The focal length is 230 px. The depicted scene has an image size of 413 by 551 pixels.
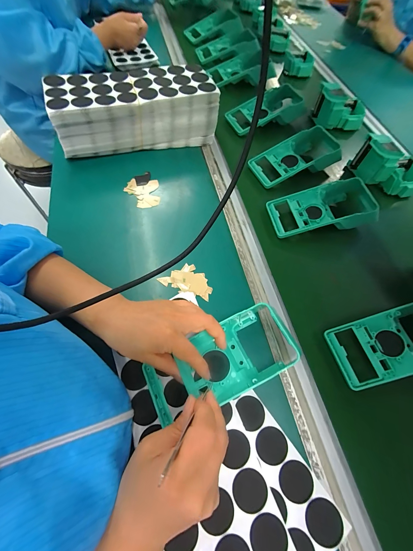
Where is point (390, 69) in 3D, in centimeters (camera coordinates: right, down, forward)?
(62.6, -69.8, 78.1)

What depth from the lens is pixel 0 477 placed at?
0.153 m

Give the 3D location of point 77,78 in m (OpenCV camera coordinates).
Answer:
(-0.236, -0.359, 0.420)

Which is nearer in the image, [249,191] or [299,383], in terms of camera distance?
[299,383]

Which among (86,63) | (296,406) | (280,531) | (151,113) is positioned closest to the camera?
(280,531)

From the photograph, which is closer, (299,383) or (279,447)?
(279,447)

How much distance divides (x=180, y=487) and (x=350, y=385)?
251mm

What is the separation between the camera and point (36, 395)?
180 mm

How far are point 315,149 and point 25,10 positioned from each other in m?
0.665

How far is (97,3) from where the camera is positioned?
771 millimetres

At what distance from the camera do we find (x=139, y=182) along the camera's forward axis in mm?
443

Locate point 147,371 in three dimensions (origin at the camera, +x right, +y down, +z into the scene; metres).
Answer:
(-0.070, 0.114, 0.274)

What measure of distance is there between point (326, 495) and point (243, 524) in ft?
0.290

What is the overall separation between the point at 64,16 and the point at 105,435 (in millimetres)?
891

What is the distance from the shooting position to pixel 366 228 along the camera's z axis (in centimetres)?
43.2

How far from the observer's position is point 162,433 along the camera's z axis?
200mm

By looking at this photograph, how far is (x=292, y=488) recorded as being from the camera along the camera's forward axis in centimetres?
23.6

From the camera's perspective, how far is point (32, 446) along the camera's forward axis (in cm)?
17.3

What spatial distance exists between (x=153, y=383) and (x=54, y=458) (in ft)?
0.353

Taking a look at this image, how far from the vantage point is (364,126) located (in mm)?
603

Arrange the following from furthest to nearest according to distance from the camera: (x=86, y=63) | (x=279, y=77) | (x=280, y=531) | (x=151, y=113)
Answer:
(x=279, y=77), (x=86, y=63), (x=151, y=113), (x=280, y=531)

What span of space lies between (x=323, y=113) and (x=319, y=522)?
2.402 feet

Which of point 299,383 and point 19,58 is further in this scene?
point 19,58
